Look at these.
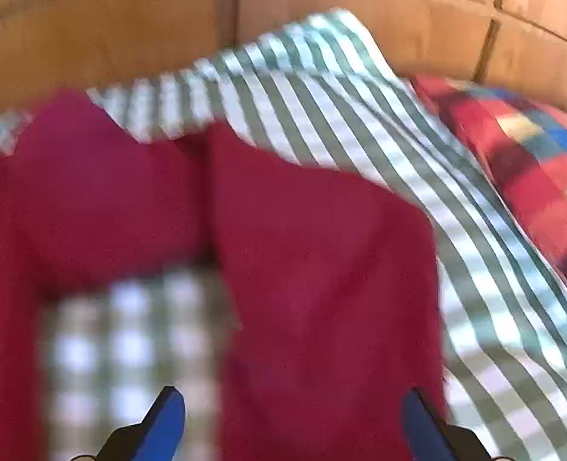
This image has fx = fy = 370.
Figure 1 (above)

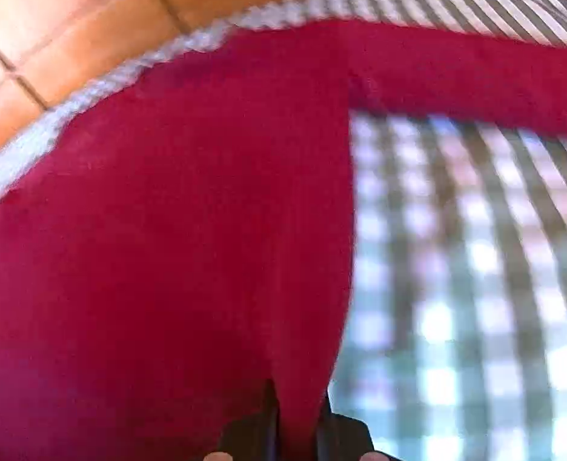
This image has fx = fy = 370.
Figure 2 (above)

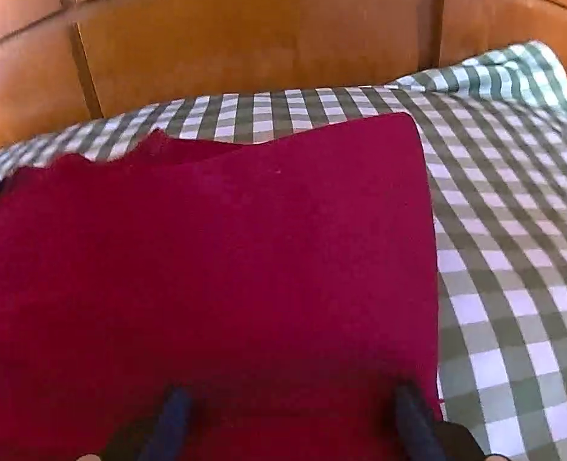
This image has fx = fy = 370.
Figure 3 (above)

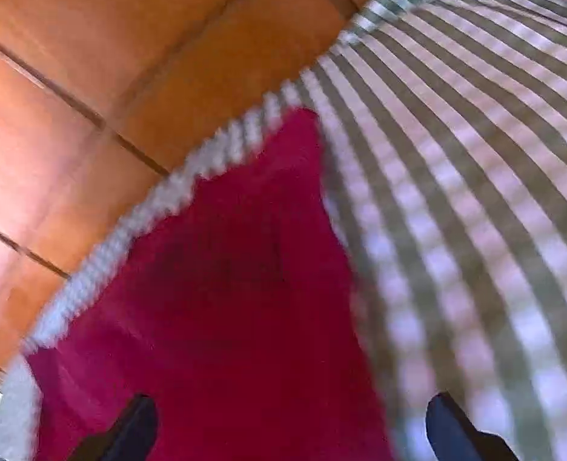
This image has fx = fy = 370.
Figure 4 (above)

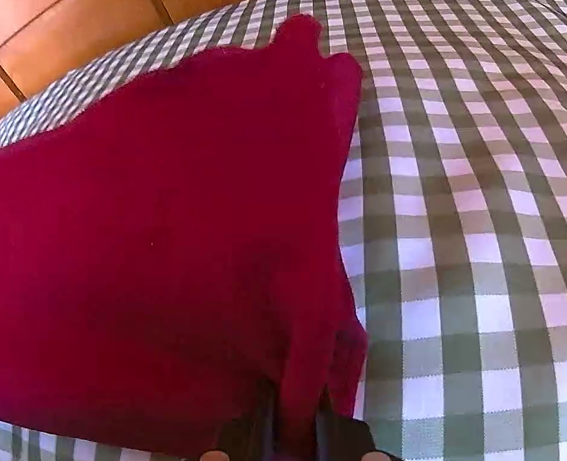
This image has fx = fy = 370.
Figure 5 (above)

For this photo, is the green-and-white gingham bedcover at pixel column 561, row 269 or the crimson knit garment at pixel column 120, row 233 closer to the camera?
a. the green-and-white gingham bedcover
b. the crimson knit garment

a.

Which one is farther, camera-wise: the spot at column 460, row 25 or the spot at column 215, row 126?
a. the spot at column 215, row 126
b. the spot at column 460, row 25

b.

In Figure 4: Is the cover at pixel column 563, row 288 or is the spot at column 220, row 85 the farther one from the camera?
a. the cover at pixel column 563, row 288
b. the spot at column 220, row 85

b.

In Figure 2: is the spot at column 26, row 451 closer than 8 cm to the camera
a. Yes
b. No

b.

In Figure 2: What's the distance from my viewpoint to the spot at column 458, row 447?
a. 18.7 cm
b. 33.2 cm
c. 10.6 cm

c.

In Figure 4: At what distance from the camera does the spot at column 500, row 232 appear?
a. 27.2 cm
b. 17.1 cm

b.

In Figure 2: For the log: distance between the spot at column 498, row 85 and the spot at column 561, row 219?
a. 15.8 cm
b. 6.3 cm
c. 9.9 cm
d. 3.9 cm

c.

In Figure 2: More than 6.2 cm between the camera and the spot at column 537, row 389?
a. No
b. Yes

b.

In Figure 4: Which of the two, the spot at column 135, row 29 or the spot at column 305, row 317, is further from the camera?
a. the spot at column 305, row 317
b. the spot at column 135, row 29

b.

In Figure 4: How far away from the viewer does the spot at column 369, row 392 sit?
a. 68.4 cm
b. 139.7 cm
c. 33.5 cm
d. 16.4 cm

d.

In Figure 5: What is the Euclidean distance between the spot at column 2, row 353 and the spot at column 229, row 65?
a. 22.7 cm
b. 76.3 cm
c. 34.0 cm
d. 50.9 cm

a.

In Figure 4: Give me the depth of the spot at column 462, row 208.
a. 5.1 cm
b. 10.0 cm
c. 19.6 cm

c.

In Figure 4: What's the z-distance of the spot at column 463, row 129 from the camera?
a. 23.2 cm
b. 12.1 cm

a.

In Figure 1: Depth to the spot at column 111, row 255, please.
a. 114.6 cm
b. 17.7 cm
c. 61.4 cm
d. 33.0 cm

b.

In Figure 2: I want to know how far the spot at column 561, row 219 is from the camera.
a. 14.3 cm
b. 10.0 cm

a.

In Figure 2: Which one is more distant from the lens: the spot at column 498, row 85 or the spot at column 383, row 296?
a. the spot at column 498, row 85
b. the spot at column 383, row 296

a.

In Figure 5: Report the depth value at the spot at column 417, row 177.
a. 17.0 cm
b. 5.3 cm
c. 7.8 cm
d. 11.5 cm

a.

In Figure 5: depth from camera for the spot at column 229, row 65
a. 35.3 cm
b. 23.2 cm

b.

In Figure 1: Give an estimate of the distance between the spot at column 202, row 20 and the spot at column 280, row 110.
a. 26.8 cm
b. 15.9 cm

b.

